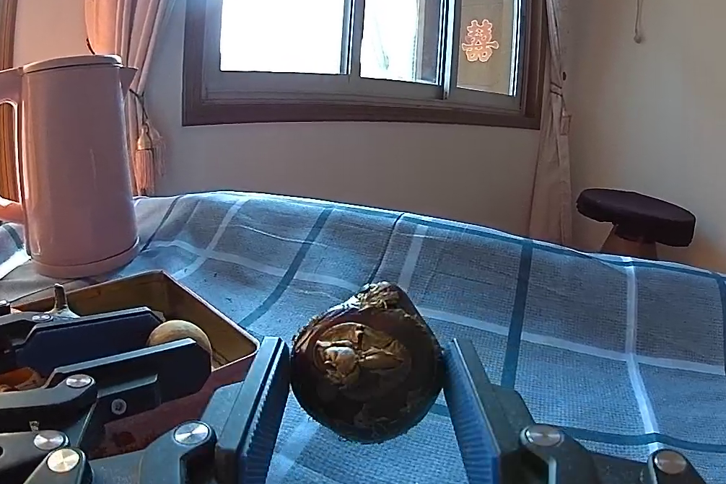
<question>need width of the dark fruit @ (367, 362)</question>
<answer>Around 4.1 cm across.</answer>
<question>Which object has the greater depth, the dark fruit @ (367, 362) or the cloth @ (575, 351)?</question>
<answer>I think the cloth.</answer>
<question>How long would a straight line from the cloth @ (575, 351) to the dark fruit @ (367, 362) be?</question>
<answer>Looks like 27.6 cm.</answer>
